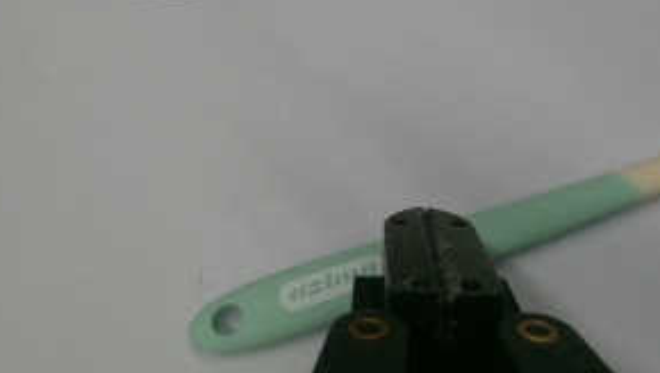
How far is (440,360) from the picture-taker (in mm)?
71

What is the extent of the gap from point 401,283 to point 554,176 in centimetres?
7.3

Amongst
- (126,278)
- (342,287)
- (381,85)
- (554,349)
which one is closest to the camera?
(554,349)

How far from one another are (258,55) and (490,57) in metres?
0.073

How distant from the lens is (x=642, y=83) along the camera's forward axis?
136 millimetres

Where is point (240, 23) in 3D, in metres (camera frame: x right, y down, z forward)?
(-0.030, -0.055, 0.173)

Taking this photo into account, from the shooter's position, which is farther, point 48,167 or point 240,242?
point 48,167

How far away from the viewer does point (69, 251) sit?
0.449 feet

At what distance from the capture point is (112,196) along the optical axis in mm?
144

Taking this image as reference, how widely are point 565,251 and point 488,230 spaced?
0.020 m

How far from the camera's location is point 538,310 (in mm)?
109

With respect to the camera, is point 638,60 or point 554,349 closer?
point 554,349

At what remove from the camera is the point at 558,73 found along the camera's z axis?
0.467 ft

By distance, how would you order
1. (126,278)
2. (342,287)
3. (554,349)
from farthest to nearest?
(126,278) → (342,287) → (554,349)

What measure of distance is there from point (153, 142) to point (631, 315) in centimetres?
13.5

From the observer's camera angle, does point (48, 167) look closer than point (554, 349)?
No

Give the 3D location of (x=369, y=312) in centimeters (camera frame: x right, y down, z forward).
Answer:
(0.6, 1.9, 7.2)

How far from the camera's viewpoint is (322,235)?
12.7cm

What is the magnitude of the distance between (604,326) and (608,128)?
5.6cm

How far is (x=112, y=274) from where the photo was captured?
13.1 centimetres

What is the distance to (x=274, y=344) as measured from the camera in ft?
0.377

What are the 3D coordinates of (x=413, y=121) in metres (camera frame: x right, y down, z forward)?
(0.024, -0.018, 0.141)
